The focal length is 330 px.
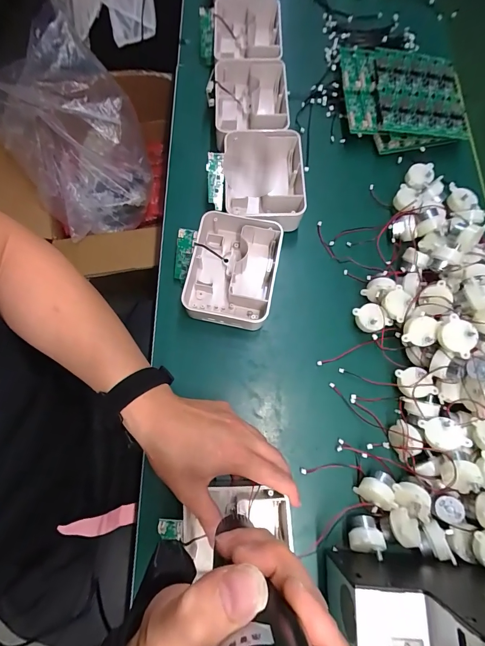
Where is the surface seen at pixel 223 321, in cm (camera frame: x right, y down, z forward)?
(-2.5, -0.1, 39.3)

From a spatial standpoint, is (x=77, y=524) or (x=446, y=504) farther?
(x=77, y=524)

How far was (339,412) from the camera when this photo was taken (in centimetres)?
38.2

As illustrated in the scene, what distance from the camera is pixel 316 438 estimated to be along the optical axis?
0.373 meters

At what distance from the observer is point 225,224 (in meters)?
0.414

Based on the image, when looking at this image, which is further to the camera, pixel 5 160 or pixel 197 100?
pixel 5 160

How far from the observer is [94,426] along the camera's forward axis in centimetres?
43.2

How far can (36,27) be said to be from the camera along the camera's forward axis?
0.670 m

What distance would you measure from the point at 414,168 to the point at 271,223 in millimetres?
217

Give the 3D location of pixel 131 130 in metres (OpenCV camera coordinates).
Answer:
(-0.281, -0.483, 0.816)

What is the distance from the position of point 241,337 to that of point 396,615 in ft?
0.912

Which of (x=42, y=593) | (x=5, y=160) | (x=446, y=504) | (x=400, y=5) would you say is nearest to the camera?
(x=446, y=504)

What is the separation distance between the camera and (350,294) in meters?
0.414

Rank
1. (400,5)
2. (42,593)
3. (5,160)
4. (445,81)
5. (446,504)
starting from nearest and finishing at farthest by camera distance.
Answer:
1. (446,504)
2. (42,593)
3. (445,81)
4. (400,5)
5. (5,160)

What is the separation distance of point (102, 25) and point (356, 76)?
25.26 inches

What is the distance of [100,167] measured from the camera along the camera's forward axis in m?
0.793

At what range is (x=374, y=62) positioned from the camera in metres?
0.486

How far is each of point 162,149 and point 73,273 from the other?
814 millimetres

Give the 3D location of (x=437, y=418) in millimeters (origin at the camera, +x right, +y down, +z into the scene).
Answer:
(195, 97, 349)

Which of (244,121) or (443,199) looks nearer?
(443,199)

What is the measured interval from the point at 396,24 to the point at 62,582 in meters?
0.961

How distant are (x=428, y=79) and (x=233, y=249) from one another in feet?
1.206

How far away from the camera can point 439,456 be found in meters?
0.346
